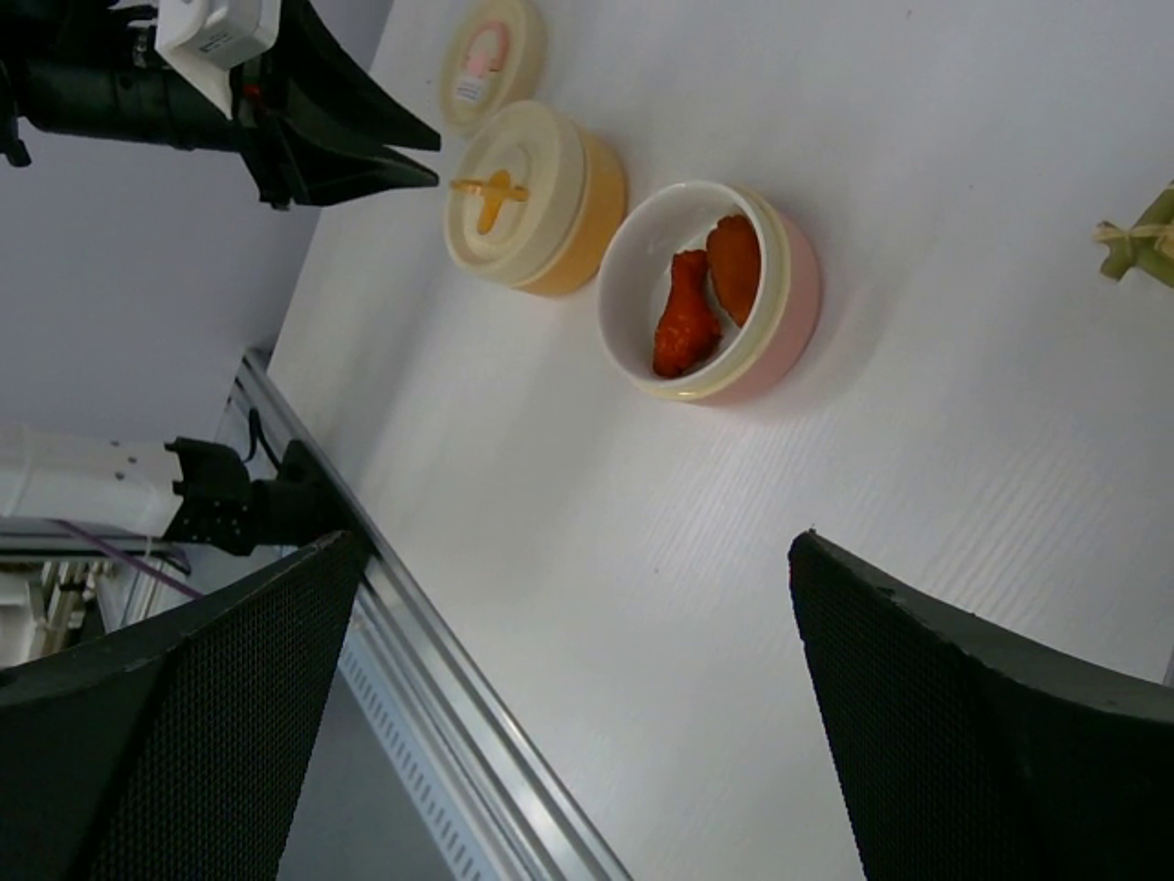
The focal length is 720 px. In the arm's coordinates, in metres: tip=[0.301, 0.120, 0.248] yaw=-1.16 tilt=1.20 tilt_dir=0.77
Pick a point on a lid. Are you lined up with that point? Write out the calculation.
Lid: at (516, 197)
Spot straight below the gripper: (926, 563)
Offset right in the image: about -0.207 m
Offset up in the image: about 0.229 m
Image right, in the arm's axes = (cos(yaw), sin(yaw)) = (cos(-1.16), sin(-1.16)) = (0.399, -0.917)
Image up, in the arm's axes = (-sin(yaw), cos(yaw)) = (0.917, 0.399)
Move = offset right * image right + offset up * image up = -0.207 * (0.399, -0.917) + 0.229 * (0.917, 0.399) = (0.127, 0.281) m
New position = tip + move = (0.301, 0.120) + (0.127, 0.281) = (0.428, 0.401) m
Length of the move = sqrt(0.127^2 + 0.281^2) = 0.308 m
Lined up (within 0.02 m)? 0.308 >= 0.02, so no
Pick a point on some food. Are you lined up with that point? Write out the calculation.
Food: at (686, 340)
Spot straight below the gripper: (926, 563)
Offset right in the image: about -0.099 m
Offset up in the image: about 0.117 m
Image right, in the arm's axes = (cos(yaw), sin(yaw)) = (cos(-1.16), sin(-1.16)) = (0.399, -0.917)
Image up, in the arm's axes = (-sin(yaw), cos(yaw)) = (0.917, 0.399)
Move = offset right * image right + offset up * image up = -0.099 * (0.399, -0.917) + 0.117 * (0.917, 0.399) = (0.068, 0.137) m
New position = tip + move = (0.301, 0.120) + (0.068, 0.137) = (0.369, 0.257) m
Length of the move = sqrt(0.068^2 + 0.137^2) = 0.153 m
Lined up (within 0.02 m)? 0.153 >= 0.02, so no
